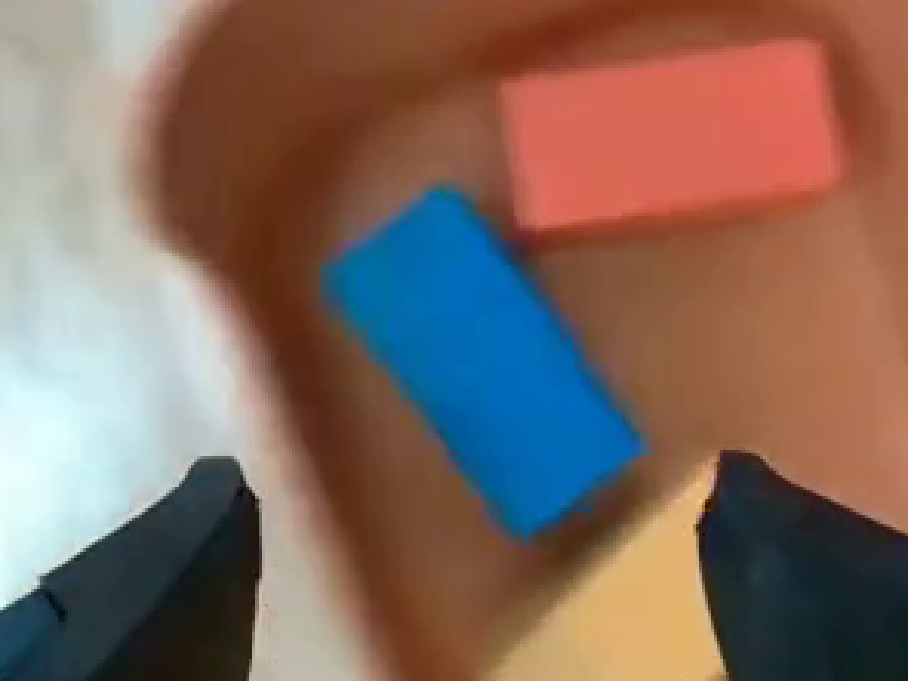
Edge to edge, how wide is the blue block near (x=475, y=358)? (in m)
0.030
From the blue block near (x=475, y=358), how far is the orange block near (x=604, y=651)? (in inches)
2.2
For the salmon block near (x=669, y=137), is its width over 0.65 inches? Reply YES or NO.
YES
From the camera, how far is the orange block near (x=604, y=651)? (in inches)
7.0
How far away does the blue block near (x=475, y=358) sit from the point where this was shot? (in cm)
18.1
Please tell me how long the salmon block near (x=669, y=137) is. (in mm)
63
